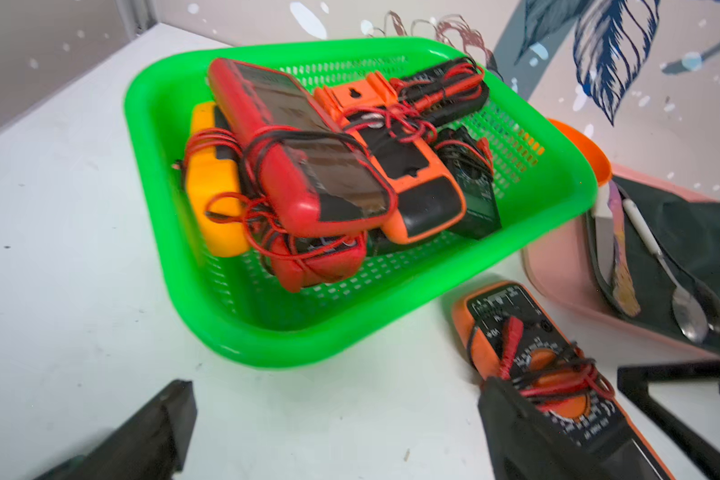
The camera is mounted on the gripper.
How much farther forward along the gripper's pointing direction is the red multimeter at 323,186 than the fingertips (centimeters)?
10.5 cm
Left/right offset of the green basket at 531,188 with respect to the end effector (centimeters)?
Right: 21.0 cm
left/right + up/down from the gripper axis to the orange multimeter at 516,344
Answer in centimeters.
Right: 13.3 cm, down: 9.2 cm
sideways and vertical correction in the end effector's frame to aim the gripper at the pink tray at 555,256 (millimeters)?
Right: 247 mm, down: 102 mm
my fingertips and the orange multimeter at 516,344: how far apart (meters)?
0.190 m
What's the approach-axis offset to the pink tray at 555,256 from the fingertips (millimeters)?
226 mm
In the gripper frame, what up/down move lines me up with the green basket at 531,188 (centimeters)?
Down: 3.3 cm
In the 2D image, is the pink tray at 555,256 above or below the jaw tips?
Above
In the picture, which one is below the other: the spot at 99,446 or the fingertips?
The spot at 99,446
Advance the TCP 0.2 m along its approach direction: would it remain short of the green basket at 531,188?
Yes
